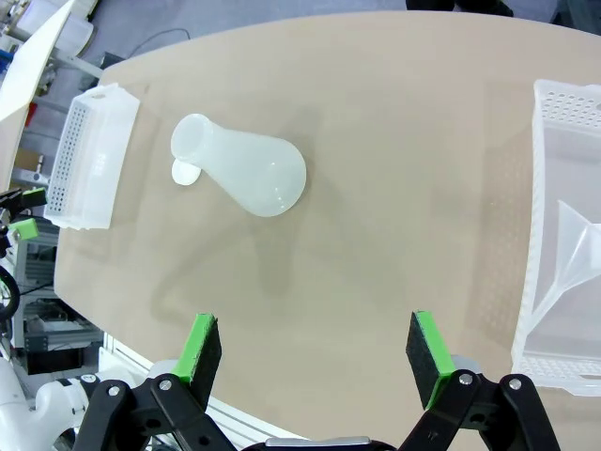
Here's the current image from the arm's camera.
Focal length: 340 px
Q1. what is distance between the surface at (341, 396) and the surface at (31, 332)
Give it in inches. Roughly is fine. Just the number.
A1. 68

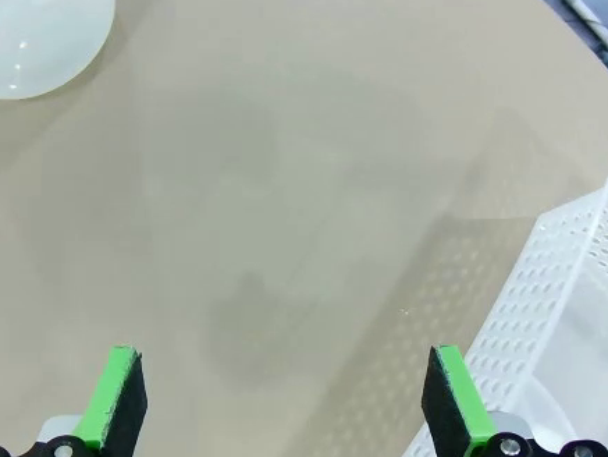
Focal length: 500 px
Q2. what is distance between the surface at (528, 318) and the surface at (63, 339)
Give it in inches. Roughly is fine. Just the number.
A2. 9

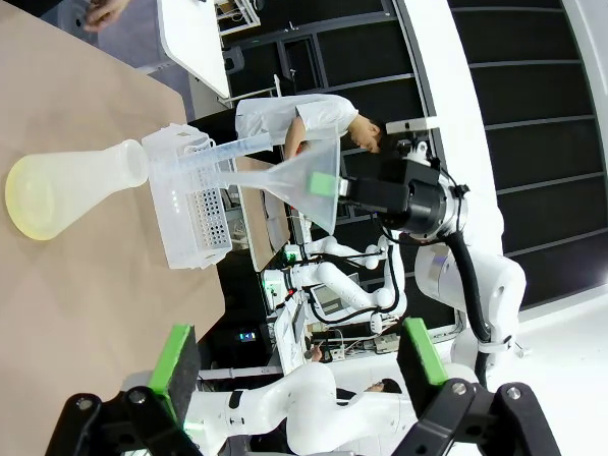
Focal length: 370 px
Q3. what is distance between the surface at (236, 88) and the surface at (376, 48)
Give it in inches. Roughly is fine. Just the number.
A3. 77

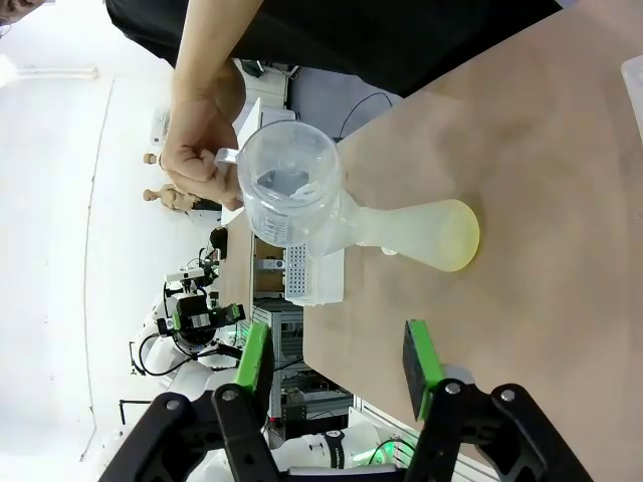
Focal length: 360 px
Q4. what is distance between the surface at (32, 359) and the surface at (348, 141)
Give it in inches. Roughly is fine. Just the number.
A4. 197

